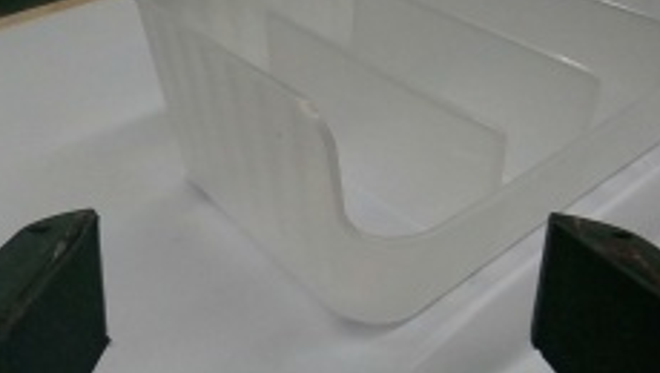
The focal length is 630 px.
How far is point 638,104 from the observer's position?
0.775 ft

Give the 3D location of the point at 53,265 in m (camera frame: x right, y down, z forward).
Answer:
(-0.035, 0.010, 0.076)

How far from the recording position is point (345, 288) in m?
0.201

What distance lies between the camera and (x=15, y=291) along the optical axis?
2.68 inches

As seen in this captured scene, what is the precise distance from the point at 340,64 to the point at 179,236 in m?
0.094

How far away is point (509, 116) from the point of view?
25.7 cm

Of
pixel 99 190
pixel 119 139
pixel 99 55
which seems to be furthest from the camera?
pixel 99 55

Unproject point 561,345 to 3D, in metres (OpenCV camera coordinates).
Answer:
(0.035, 0.024, 0.098)

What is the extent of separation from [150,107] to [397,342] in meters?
0.185

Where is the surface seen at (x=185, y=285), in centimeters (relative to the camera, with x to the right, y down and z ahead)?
(-5.5, 3.8, 23.1)

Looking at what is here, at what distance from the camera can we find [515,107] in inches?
9.96

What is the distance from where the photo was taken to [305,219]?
0.634ft

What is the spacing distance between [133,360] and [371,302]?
3.26 inches

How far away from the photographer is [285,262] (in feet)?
0.748

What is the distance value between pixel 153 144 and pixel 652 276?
25.1cm

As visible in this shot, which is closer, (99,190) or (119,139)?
(99,190)

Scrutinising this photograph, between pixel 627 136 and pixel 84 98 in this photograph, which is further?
pixel 84 98

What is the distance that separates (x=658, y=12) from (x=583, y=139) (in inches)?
5.06

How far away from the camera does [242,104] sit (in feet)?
0.622

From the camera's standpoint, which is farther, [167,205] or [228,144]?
[167,205]

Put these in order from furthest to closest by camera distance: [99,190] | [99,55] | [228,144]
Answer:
1. [99,55]
2. [99,190]
3. [228,144]

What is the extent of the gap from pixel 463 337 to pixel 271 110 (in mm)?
105

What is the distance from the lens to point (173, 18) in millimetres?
201
